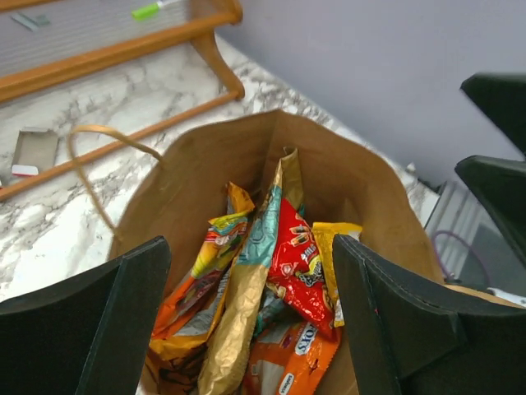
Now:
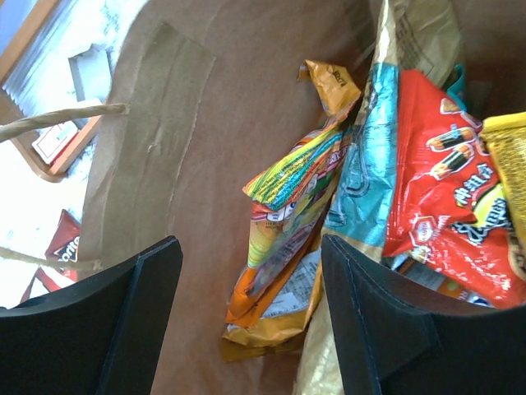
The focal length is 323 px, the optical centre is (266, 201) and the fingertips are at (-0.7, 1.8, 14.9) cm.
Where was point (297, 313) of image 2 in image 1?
[198, 335]
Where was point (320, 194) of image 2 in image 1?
[233, 247]
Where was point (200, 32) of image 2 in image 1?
[200, 148]
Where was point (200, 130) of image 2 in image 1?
[179, 193]
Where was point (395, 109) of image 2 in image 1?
[279, 206]
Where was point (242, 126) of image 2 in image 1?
[192, 203]
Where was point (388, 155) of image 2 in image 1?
[275, 225]
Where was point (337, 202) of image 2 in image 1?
[245, 248]
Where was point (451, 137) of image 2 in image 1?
[299, 229]
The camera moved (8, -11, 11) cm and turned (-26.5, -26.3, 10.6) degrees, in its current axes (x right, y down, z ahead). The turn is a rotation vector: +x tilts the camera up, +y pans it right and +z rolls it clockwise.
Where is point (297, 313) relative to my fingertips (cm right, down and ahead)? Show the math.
Match in image 1: (198, 335)
Lens distortion: small
Without the rotation = (198, 335) rotated by (26.5, 26.3, -10.6) degrees = (361, 174)
Disparity in y = 174 - 313 = -139 px
Pixels from centre = 174 - 201 = -27 px
Depth = (focal length × move down - pixels from centre × move ahead) / disparity = (323 × (-11) - (-27) × 11) / (-139) = (-3553 - (-297)) / (-139) = -3256 / (-139) = 23.4 cm
Right of the camera = (x - centre x) × depth / focal length = (297 - 266) × 23.4 / 323 = 2.2 cm
Down from the camera = (y - centre y) × depth / focal length = (313 - 201) × 23.4 / 323 = 8.1 cm
Offset = (right, down, depth) - fingertips = (2.2, 8.1, 23.4) - (-0.7, 1.8, 14.9) = (2.9, 6.3, 8.5) cm
Is that point where the fingertips would close? no
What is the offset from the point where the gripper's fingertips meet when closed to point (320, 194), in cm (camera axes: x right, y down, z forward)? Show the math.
Match in image 1: (233, 247)
Lens distortion: small
Without the rotation = (233, 247) rotated by (26.5, 26.3, -10.6) degrees = (385, 80)
Disparity in y = 80 - 194 = -114 px
Pixels from centre = 80 - 201 = -121 px
Depth = (focal length × move down - pixels from centre × move ahead) / disparity = (323 × (-11) - (-121) × 11) / (-114) = (-3553 - (-1331)) / (-114) = -2222 / (-114) = 19.5 cm
Right of the camera = (x - centre x) × depth / focal length = (320 - 266) × 19.5 / 323 = 3.3 cm
Down from the camera = (y - centre y) × depth / focal length = (194 - 201) × 19.5 / 323 = -0.4 cm
Offset = (right, down, depth) - fingertips = (3.3, -0.4, 19.5) - (-0.7, 1.8, 14.9) = (4.0, -2.2, 4.6) cm
Is that point where the fingertips would close? no
